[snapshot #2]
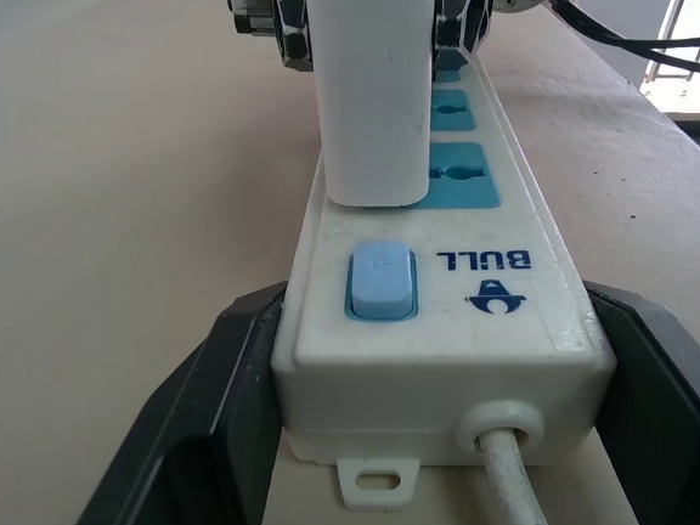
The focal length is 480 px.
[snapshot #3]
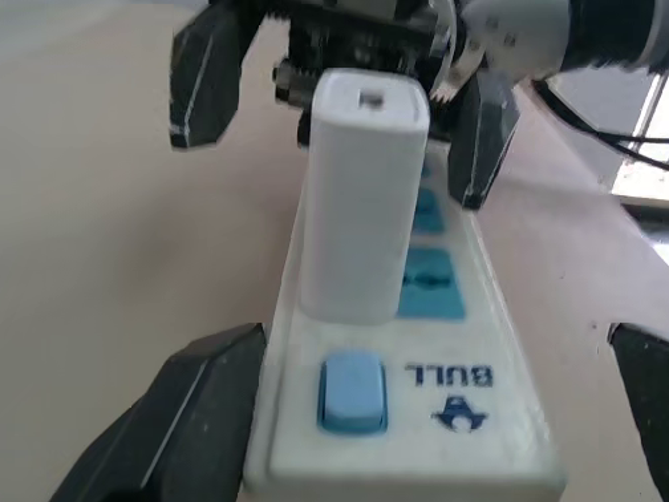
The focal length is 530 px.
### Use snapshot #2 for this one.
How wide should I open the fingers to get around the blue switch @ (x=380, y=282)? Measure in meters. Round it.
0.01 m

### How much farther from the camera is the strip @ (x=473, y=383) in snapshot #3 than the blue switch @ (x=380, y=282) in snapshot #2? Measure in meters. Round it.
0.02 m

